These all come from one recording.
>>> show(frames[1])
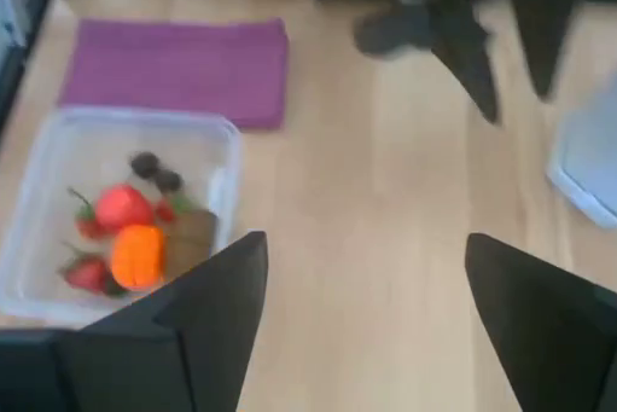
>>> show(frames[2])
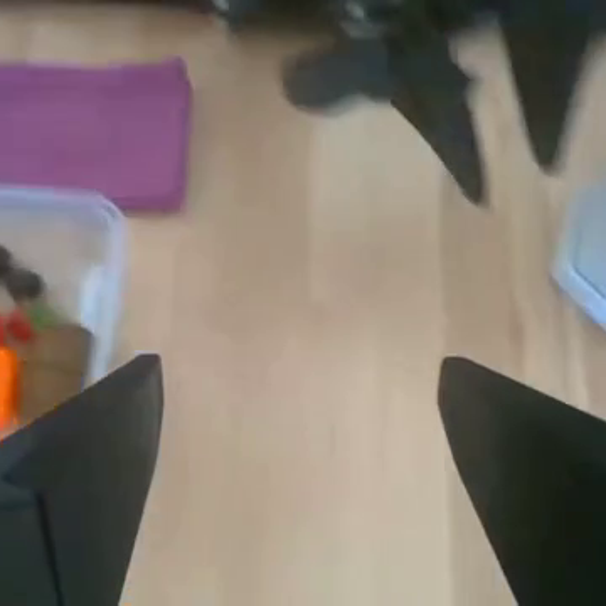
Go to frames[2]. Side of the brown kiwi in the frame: left.
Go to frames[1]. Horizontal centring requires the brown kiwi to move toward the right.
